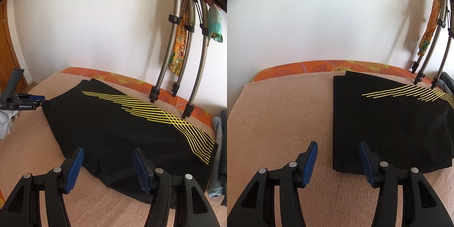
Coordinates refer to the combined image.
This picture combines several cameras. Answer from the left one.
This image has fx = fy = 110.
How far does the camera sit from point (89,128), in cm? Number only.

22.3

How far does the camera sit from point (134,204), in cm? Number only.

13.1

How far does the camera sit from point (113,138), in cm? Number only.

20.7

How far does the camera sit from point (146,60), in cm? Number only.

34.0

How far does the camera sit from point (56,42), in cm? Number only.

51.7

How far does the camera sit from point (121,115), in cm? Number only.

25.4

